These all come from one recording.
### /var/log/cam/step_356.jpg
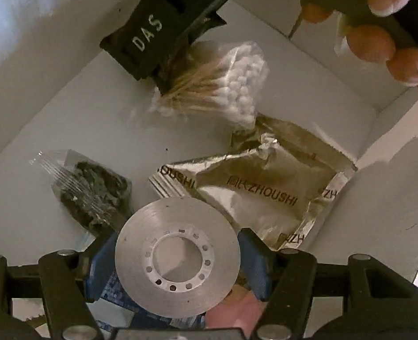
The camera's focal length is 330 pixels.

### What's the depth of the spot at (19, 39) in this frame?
14.3 centimetres

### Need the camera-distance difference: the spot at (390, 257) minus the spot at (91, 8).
-3.7 centimetres

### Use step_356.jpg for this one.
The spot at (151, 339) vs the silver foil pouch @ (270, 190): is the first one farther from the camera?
no

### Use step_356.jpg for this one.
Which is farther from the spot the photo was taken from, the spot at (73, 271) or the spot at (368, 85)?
the spot at (368, 85)

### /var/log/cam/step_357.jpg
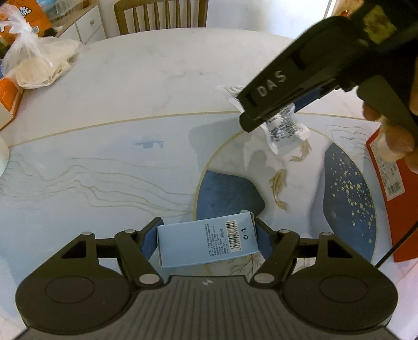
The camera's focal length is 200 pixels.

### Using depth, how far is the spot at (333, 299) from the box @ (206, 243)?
9.0 centimetres

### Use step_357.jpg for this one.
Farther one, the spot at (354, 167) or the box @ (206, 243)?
the spot at (354, 167)

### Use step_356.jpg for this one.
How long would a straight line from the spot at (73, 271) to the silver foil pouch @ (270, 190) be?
13.1 centimetres

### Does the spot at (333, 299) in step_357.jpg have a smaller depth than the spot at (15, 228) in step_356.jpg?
yes

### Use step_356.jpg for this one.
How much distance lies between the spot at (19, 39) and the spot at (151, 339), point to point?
15.4 centimetres

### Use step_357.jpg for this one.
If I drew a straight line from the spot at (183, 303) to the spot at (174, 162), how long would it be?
18.0 centimetres

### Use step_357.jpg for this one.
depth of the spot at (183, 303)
5.1 centimetres

